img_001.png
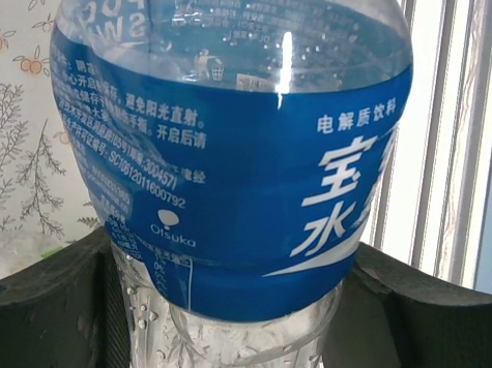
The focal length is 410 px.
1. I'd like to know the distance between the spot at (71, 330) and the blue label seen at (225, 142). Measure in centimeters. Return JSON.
{"estimate_cm": 5.1}
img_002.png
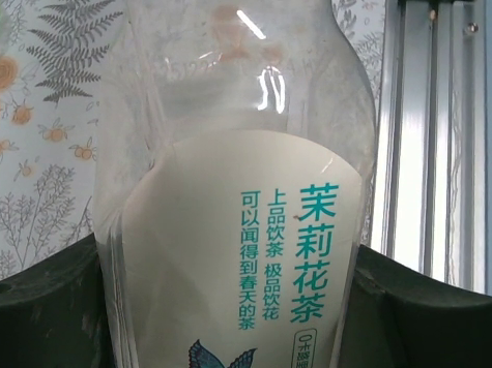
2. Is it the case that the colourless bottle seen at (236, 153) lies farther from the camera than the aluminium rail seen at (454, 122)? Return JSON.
{"estimate": false}
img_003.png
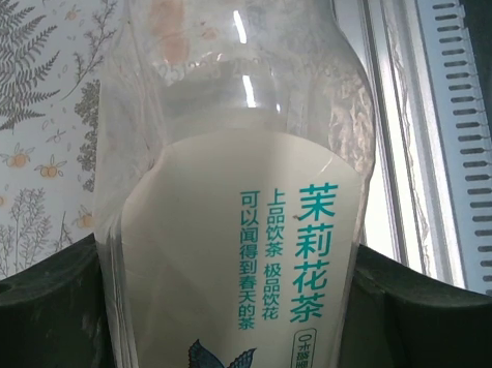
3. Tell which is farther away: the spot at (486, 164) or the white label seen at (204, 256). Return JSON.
{"estimate": "spot at (486, 164)"}
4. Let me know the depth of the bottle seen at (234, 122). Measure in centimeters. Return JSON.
{"estimate_cm": 6.3}
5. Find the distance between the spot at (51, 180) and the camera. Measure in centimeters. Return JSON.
{"estimate_cm": 36.8}
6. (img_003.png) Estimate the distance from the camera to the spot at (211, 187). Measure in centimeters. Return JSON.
{"estimate_cm": 6.5}
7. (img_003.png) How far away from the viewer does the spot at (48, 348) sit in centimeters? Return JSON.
{"estimate_cm": 6.5}
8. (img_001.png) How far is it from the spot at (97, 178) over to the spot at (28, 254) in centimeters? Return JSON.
{"estimate_cm": 26.4}
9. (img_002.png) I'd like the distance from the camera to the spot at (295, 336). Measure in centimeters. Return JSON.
{"estimate_cm": 8.3}
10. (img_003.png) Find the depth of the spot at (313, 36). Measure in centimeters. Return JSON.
{"estimate_cm": 7.1}
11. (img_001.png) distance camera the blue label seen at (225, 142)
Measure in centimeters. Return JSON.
{"estimate_cm": 5.7}
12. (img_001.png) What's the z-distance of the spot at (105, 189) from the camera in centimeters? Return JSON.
{"estimate_cm": 7.5}
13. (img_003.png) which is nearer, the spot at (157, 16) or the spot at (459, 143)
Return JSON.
{"estimate": "spot at (157, 16)"}
